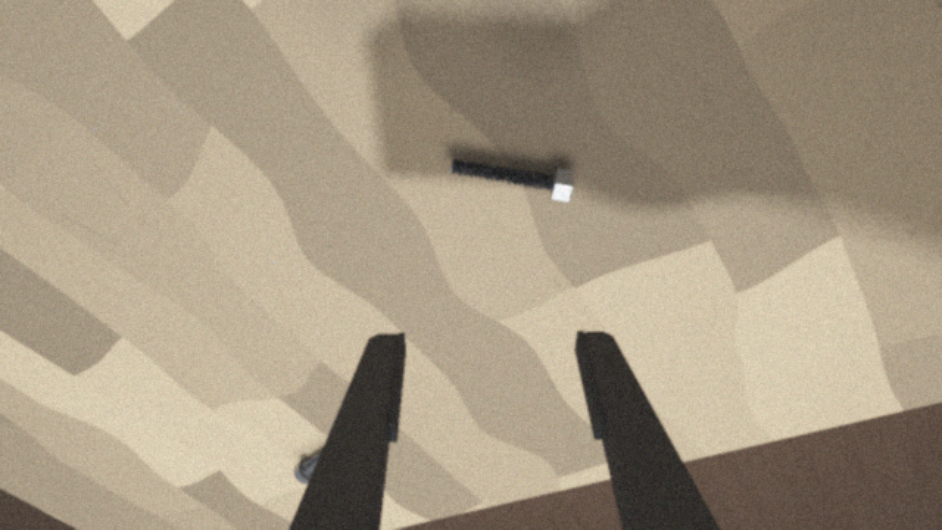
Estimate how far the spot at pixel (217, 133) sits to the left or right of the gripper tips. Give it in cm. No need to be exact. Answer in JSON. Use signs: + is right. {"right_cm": -8}
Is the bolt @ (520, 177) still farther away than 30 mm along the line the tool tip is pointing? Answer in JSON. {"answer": true}
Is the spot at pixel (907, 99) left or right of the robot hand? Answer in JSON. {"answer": "right"}
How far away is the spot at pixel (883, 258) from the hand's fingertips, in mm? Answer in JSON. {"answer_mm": 149}
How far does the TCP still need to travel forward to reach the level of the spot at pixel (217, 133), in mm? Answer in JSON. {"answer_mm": 87}
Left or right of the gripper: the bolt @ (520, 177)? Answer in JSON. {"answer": "right"}
